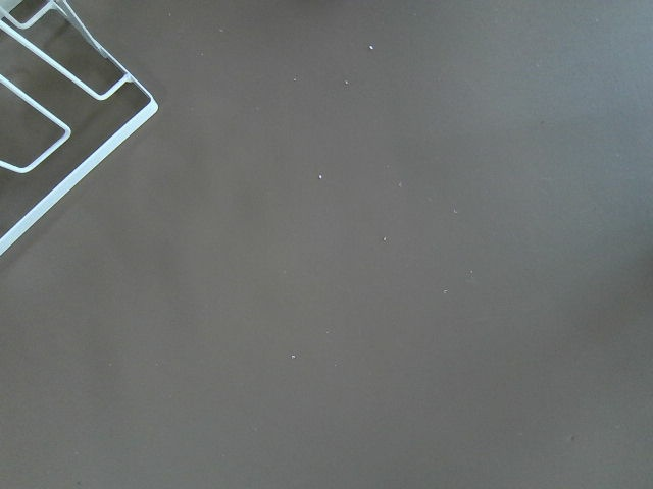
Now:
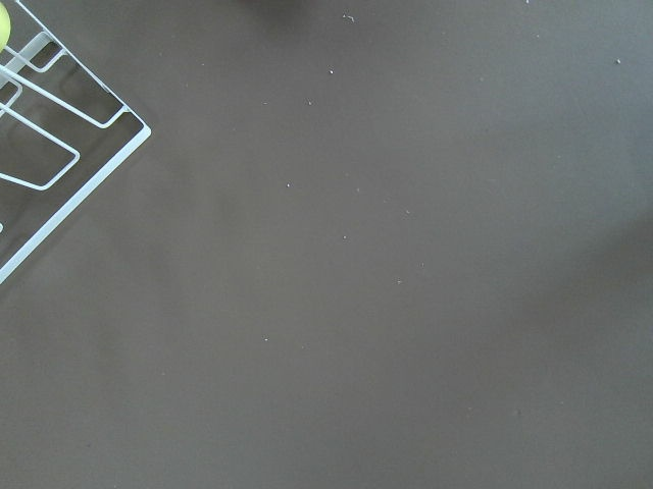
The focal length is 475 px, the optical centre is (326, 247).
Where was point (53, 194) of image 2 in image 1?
[37, 178]
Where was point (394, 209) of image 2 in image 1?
[440, 208]
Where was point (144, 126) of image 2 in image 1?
[150, 101]
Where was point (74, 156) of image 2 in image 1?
[64, 132]
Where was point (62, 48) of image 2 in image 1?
[50, 1]
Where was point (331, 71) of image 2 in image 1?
[370, 47]
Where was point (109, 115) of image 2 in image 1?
[108, 85]
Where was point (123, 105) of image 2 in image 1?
[126, 73]
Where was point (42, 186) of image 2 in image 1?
[23, 168]
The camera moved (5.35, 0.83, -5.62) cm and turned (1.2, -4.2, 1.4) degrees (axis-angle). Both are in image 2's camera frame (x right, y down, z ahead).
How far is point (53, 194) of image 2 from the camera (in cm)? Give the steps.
Same point in image 1: (37, 178)
Lens distortion: small
Corrected for the turn = (37, 178) rotated by (-1.2, 4.2, -1.4) degrees = (82, 197)
Parallax in x = 82 - 53 = 29 px
Pixels from centre = 82 - 326 = -244 px
Depth = (focal length · move right - pixels from centre · move ahead) / parallax = (475 · 5.35 - (-244) · (-5.62)) / 29 = (2541.25 - 1371.28) / 29 = 1169.97 / 29 = 40.3 cm
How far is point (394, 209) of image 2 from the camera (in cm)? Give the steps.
Same point in image 1: (440, 208)
Lens distortion: small
Corrected for the turn = (440, 208) rotated by (-1.2, 4.2, -1.4) degrees = (476, 214)
Parallax in x = 476 - 394 = 82 px
Pixels from centre = 476 - 326 = 150 px
Depth = (focal length · move right - pixels from centre · move ahead) / parallax = (475 · 5.35 - 150 · (-5.62)) / 82 = (2541.25 - (-843)) / 82 = 3384.25 / 82 = 41.3 cm
